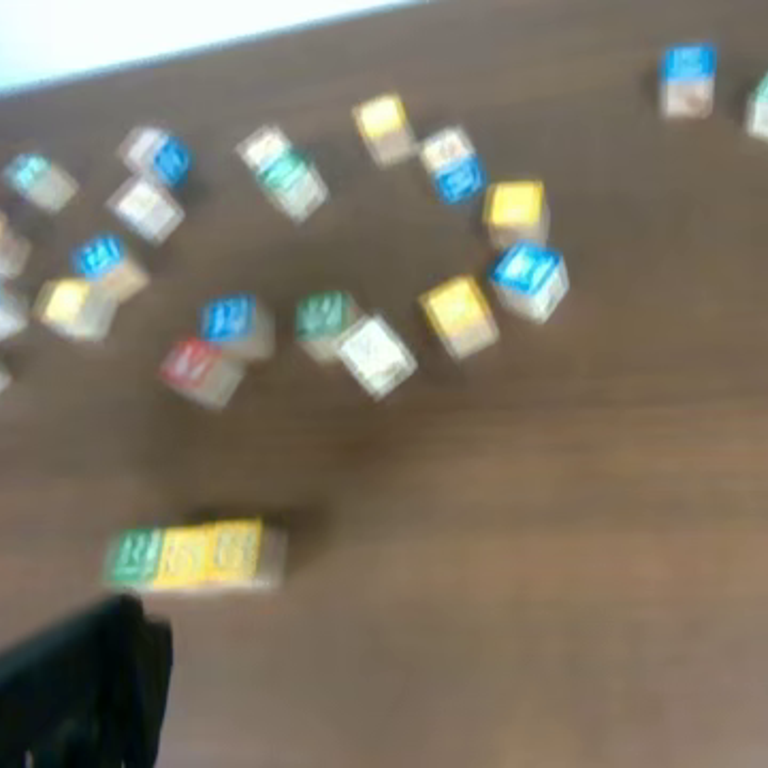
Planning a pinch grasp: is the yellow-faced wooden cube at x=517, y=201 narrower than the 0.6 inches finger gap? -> no
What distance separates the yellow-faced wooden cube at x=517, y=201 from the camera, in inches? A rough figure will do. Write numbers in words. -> seventeen inches
